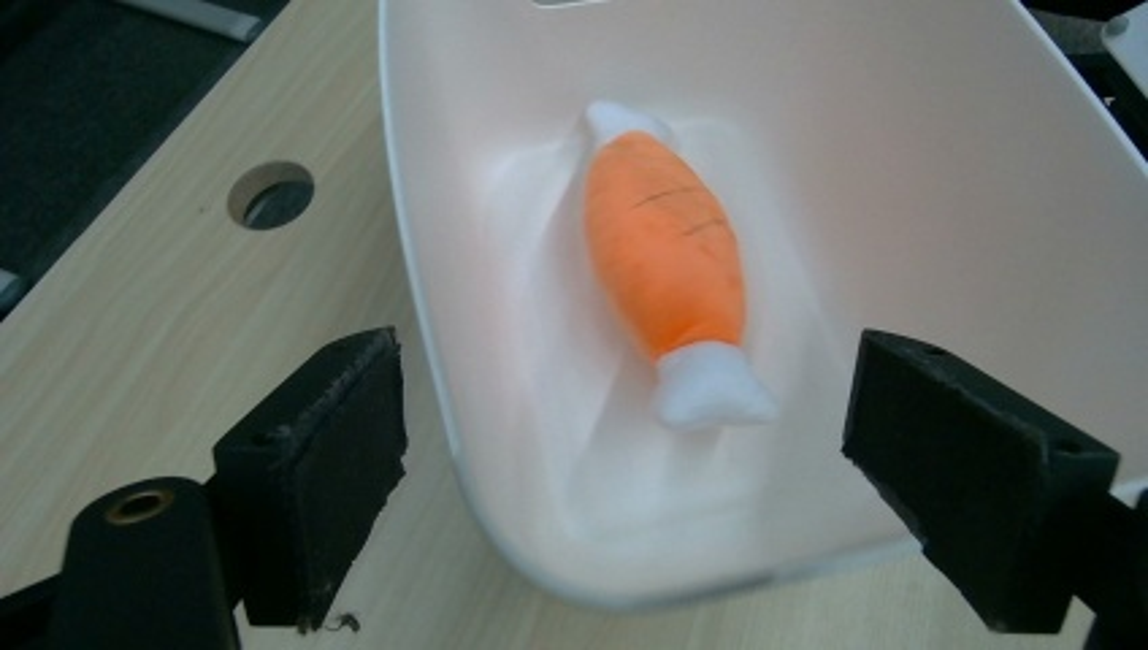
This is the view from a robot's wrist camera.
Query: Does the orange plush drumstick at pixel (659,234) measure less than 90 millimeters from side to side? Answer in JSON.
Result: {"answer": true}
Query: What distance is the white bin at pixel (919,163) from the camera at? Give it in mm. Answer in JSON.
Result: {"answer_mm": 244}
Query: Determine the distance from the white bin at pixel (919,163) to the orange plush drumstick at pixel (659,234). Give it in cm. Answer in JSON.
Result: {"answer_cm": 11}
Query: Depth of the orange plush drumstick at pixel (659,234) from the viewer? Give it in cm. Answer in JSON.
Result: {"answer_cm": 25}
